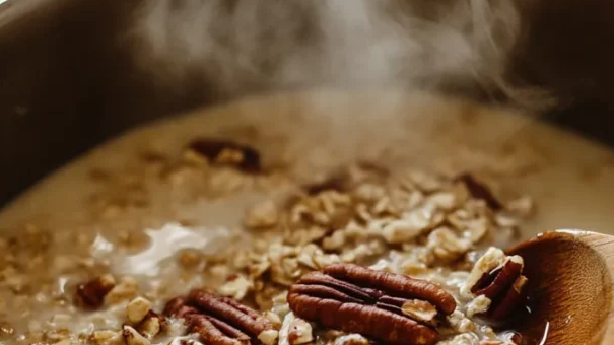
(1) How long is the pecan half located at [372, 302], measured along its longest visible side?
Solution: ~3.3 cm
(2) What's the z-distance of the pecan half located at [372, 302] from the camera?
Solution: ~33.0 cm
